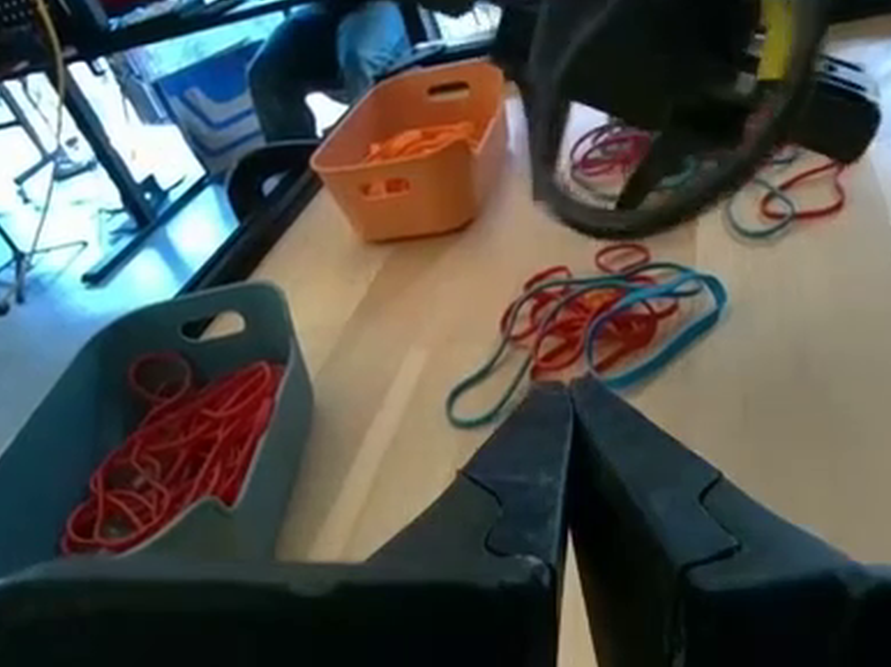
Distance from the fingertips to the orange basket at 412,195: 35.4 cm.
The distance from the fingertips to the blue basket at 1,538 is 26.7 cm.
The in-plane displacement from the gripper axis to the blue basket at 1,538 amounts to 19.6 cm left and 12.7 cm down.
